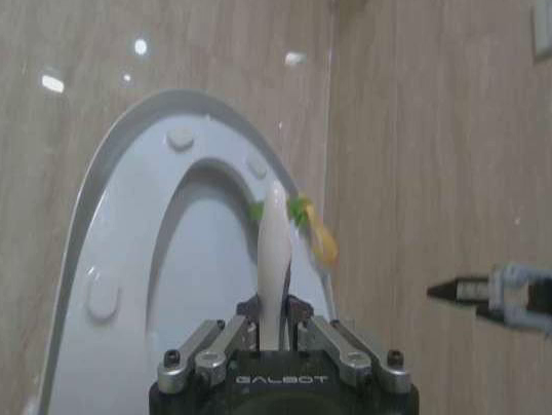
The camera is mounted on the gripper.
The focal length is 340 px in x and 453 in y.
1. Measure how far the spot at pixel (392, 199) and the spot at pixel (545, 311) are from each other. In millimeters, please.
about 622 mm
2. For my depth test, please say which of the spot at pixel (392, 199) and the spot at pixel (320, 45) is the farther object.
the spot at pixel (320, 45)
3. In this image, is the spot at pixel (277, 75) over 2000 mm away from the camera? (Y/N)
N
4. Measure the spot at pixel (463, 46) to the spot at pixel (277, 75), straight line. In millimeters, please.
about 500 mm
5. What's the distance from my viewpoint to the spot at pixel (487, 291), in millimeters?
about 303 mm
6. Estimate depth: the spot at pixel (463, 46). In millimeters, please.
about 807 mm
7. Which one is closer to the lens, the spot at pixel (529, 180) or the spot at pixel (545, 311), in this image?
the spot at pixel (545, 311)
